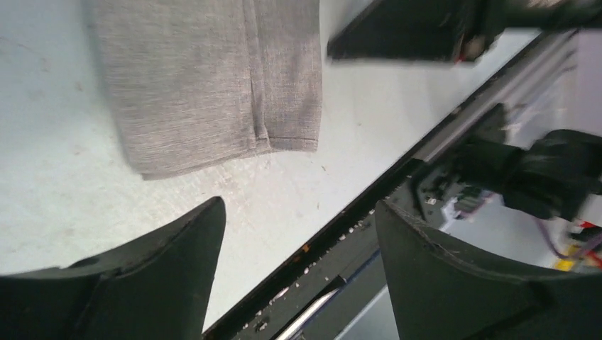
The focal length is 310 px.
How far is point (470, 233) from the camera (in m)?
0.493
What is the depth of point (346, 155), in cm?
31.5
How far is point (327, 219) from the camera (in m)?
0.325
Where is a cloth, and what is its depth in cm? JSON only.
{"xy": [211, 61], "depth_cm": 22.3}
